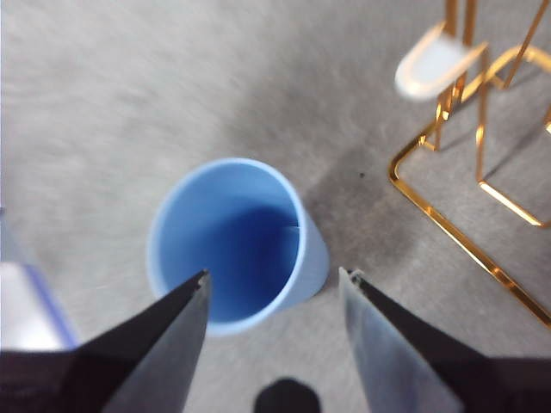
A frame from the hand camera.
Input: In this image, how far are the gripper's fingertips from the cup? In millimeters, please.
Output: 116
